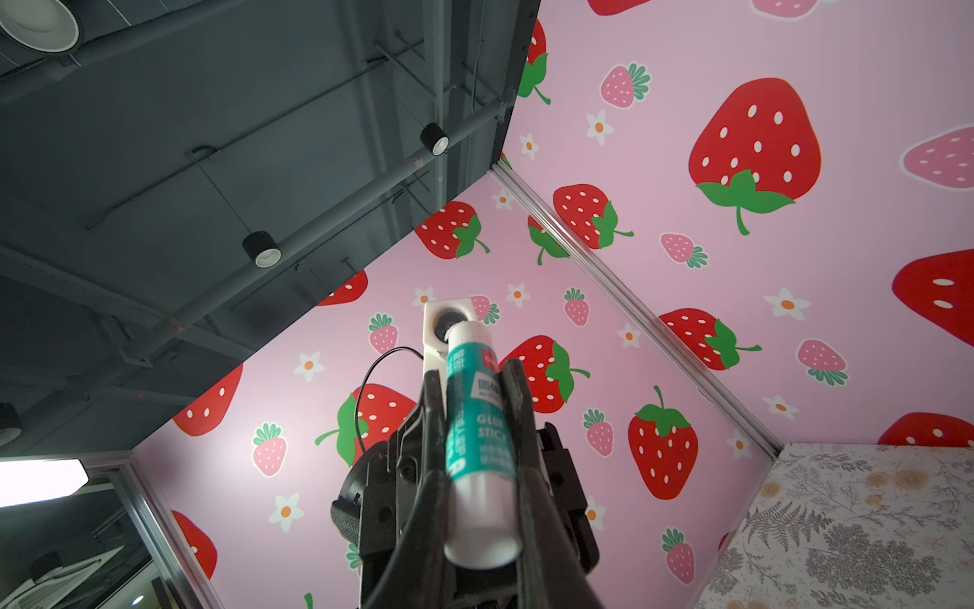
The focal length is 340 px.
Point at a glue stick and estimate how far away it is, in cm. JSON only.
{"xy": [482, 534], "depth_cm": 8.0}
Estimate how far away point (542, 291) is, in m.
0.864
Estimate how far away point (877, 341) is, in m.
0.505
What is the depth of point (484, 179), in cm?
95.0
